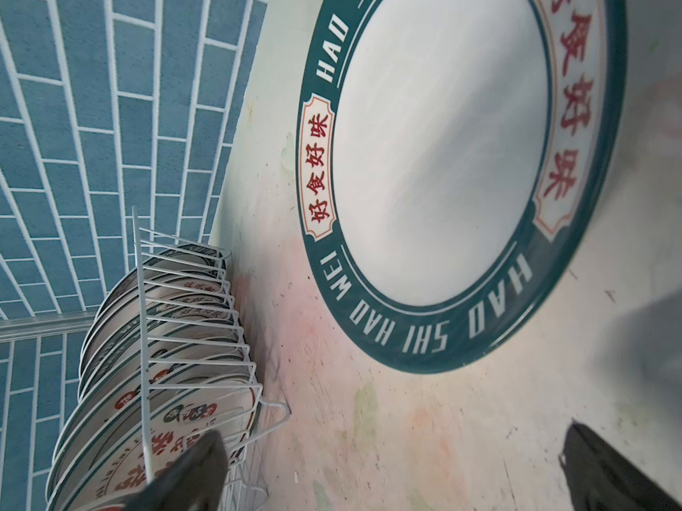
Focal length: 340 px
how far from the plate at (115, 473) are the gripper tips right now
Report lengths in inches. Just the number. 12.7
